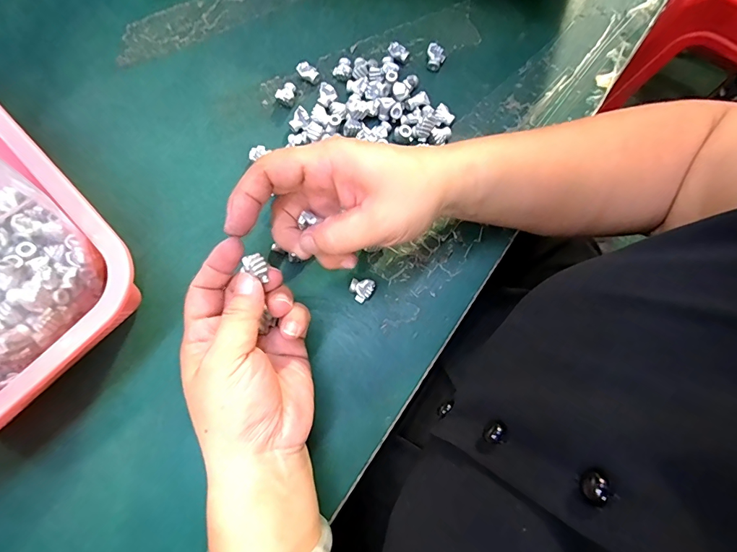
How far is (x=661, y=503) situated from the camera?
5.21 inches

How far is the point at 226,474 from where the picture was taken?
0.672 feet

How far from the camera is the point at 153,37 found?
352 millimetres

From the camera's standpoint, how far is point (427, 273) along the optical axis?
308mm

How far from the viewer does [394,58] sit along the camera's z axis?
340 mm

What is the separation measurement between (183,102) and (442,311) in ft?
0.890

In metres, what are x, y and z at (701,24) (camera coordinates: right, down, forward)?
(0.581, -0.439, 0.715)

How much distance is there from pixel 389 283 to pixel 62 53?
0.341m

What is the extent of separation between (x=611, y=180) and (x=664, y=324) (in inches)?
4.94

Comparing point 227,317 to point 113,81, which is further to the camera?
point 113,81

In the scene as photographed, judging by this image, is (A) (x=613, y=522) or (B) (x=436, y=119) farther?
(B) (x=436, y=119)

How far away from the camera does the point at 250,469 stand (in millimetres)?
206

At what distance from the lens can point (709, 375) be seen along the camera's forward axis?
0.500 ft

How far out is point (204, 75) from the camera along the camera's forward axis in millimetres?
345

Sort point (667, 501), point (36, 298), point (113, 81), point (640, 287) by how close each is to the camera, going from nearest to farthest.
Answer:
point (667, 501)
point (640, 287)
point (36, 298)
point (113, 81)

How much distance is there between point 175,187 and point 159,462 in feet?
0.663

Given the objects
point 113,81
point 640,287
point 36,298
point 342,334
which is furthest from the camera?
point 113,81

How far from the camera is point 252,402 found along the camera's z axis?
20.3cm

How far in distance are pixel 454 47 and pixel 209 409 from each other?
336 millimetres

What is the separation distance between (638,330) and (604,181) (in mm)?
123

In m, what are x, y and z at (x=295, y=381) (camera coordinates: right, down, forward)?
(-0.042, 0.061, 0.237)

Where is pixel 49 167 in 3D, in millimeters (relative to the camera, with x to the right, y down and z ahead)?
(-192, -65, 247)

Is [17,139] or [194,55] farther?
[194,55]
